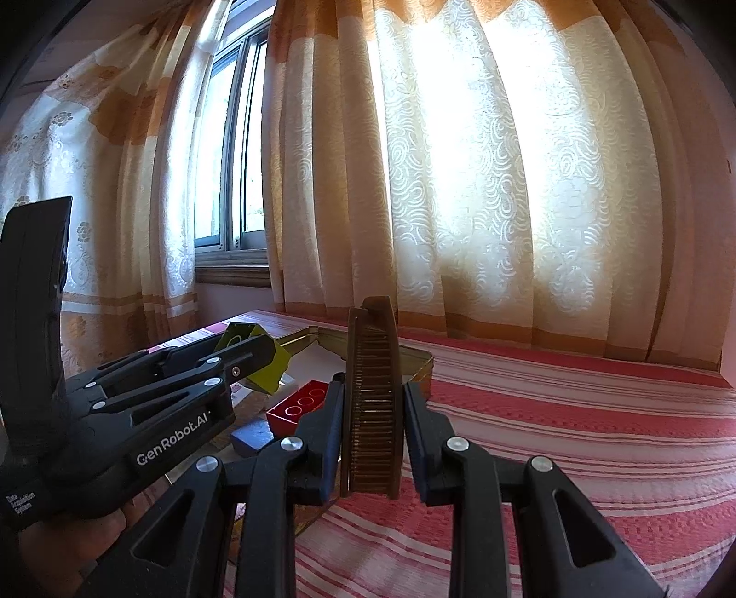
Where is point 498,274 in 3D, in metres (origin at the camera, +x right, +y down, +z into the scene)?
(0.209, -0.069, 0.429)

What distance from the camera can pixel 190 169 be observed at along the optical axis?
0.733 metres

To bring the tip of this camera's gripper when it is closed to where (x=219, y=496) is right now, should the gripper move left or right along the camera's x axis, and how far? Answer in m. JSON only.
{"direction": "left", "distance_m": 0.042}

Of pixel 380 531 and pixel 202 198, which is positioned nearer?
pixel 380 531

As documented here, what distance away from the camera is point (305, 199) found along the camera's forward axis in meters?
0.531

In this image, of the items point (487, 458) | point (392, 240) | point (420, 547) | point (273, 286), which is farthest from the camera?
point (273, 286)

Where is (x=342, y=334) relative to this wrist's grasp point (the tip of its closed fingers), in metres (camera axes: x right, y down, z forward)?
(-0.042, -0.011, 0.269)

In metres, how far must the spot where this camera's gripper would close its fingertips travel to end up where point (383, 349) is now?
0.022

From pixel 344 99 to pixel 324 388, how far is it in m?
0.515

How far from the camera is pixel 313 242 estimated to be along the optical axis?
1.843ft

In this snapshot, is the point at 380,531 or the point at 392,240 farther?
the point at 392,240

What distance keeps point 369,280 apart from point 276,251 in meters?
0.258

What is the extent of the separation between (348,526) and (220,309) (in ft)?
2.867

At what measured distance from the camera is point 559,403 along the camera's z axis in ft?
0.918

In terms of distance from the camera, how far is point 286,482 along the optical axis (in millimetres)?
63

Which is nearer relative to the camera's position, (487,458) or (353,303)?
(487,458)

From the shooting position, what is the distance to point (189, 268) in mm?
829

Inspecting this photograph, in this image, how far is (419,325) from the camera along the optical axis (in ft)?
1.714

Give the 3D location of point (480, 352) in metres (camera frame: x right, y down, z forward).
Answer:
(0.178, 0.059, 0.437)

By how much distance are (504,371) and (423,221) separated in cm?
27.2

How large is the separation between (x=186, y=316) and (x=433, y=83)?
3.235 ft

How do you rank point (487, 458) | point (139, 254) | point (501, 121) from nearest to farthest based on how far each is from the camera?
1. point (487, 458)
2. point (501, 121)
3. point (139, 254)

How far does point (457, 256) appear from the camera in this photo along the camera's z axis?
484 millimetres

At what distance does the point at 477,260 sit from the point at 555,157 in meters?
0.231

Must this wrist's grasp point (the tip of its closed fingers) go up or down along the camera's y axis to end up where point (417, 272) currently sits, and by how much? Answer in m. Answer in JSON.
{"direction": "up", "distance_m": 0.114}

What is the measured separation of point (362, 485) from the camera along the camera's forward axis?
9.4 cm

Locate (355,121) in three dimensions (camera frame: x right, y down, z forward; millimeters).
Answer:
(-29, -361, 432)
